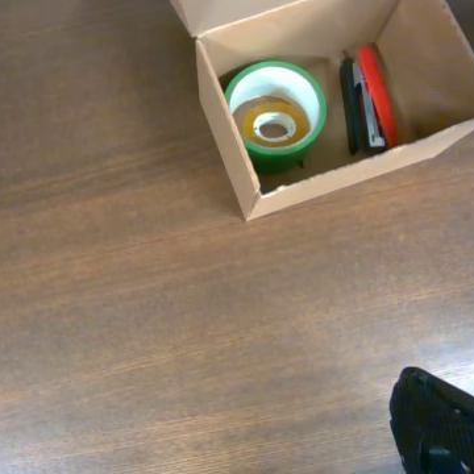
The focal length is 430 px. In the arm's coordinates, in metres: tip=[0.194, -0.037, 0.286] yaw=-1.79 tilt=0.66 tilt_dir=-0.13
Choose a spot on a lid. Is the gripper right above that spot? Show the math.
Lid: pixel (200, 19)
Where the gripper would land: (208, 340)
Error right in the picture ≈ -0.006 m
Error up in the picture ≈ 0.260 m
Picture right, in the arm's axes = (cos(yaw), sin(yaw)) = (cos(-1.79), sin(-1.79)) = (-0.217, -0.976)
Picture up, in the arm's axes = (-sin(yaw), cos(yaw)) = (0.976, -0.217)
Move = error right · picture right + error up · picture up = -0.006 · (-0.217, -0.976) + 0.260 · (0.976, -0.217) = (0.255, -0.051) m
Goal = tip + move = (0.194, -0.037) + (0.255, -0.051) = (0.449, -0.088) m
Distance to move = √(0.255² + (-0.051)²) = 0.260 m
Lined up (within 0.02 m)? 0.260 ≥ 0.02, so no
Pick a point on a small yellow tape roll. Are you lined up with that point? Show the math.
Small yellow tape roll: pixel (275, 112)
Where the gripper would land: (208, 340)
Error right in the picture ≈ 0.065 m
Error up in the picture ≈ 0.215 m
Picture right, in the arm's axes = (cos(yaw), sin(yaw)) = (cos(-1.79), sin(-1.79)) = (-0.217, -0.976)
Picture up, in the arm's axes = (-sin(yaw), cos(yaw)) = (0.976, -0.217)
Move = error right · picture right + error up · picture up = 0.065 · (-0.217, -0.976) + 0.215 · (0.976, -0.217) = (0.196, -0.110) m
Goal = tip + move = (0.194, -0.037) + (0.196, -0.110) = (0.390, -0.147) m
Distance to move = √(0.196² + (-0.110)²) = 0.225 m
Lined up (within 0.02 m)? 0.225 ≥ 0.02, so no
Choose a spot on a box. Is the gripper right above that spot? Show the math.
Box: pixel (302, 32)
Where the gripper would land: (208, 340)
Error right in the picture ≈ 0.084 m
Error up in the picture ≈ 0.272 m
Picture right, in the arm's axes = (cos(yaw), sin(yaw)) = (cos(-1.79), sin(-1.79)) = (-0.217, -0.976)
Picture up, in the arm's axes = (-sin(yaw), cos(yaw)) = (0.976, -0.217)
Move = error right · picture right + error up · picture up = 0.084 · (-0.217, -0.976) + 0.272 · (0.976, -0.217) = (0.247, -0.141) m
Goal = tip + move = (0.194, -0.037) + (0.247, -0.141) = (0.441, -0.178) m
Distance to move = √(0.247² + (-0.141)²) = 0.284 m
Lined up (within 0.02 m)? 0.284 ≥ 0.02, so no
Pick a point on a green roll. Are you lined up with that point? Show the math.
Green roll: pixel (273, 80)
Where the gripper would land: (208, 340)
Error right in the picture ≈ 0.059 m
Error up in the picture ≈ 0.232 m
Picture right, in the arm's axes = (cos(yaw), sin(yaw)) = (cos(-1.79), sin(-1.79)) = (-0.217, -0.976)
Picture up, in the arm's axes = (-sin(yaw), cos(yaw)) = (0.976, -0.217)
Move = error right · picture right + error up · picture up = 0.059 · (-0.217, -0.976) + 0.232 · (0.976, -0.217) = (0.214, -0.108) m
Goal = tip + move = (0.194, -0.037) + (0.214, -0.108) = (0.408, -0.145) m
Distance to move = √(0.214² + (-0.108)²) = 0.240 m
Lined up (within 0.02 m)? 0.240 ≥ 0.02, so no
